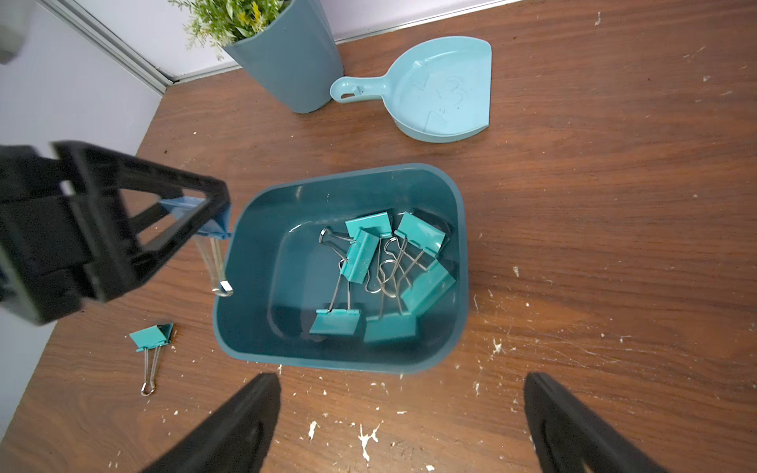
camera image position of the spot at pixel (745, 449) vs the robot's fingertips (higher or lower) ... Lower.
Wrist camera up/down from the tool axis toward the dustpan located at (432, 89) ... Up.
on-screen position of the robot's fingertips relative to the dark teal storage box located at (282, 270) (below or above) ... Below.
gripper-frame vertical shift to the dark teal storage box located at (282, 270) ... Down: 3.7 inches.
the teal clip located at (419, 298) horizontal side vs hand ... Right.
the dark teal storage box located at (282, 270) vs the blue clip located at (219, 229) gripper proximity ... The blue clip.
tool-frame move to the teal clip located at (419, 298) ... Right: 1.2 inches, down: 3.0 inches, forward: 5.7 inches.
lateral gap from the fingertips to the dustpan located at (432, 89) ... Right: 2.3 inches.
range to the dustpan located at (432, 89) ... 13.8 inches.
